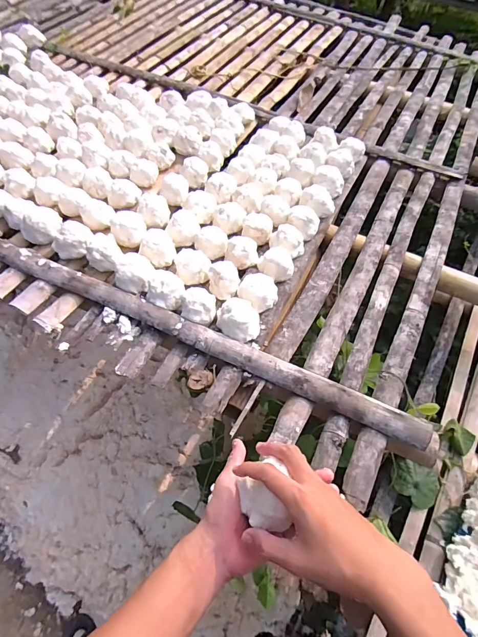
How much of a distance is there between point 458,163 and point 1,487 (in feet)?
5.395

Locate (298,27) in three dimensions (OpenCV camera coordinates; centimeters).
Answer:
(23.8, -116.1, 152.0)

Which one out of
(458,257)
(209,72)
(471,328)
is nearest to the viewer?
(471,328)

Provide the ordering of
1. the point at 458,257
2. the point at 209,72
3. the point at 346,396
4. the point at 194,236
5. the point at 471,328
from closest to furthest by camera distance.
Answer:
1. the point at 346,396
2. the point at 194,236
3. the point at 471,328
4. the point at 458,257
5. the point at 209,72

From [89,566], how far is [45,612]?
0.201 metres

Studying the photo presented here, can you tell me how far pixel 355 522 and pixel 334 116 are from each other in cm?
118.9

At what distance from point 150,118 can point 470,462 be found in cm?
114.1

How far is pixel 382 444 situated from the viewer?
1.974 feet

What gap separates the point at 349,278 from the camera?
2.644 ft

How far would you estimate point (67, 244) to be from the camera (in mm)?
779

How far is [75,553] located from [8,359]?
2.306 feet

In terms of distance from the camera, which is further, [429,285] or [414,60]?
[414,60]

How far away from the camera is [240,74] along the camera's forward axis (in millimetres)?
1299

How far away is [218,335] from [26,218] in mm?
487

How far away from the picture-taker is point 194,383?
25.37 inches

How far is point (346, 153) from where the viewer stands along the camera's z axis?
99.5 centimetres

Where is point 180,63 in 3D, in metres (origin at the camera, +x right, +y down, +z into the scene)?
(-0.204, -0.895, 1.339)

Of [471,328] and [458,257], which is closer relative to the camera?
[471,328]

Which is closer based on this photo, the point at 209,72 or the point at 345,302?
the point at 345,302

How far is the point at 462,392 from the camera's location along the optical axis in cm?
82.7

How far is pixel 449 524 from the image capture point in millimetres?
704

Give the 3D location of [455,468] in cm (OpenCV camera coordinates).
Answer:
(42.8, 29.6, 75.4)

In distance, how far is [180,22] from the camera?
1.528 m
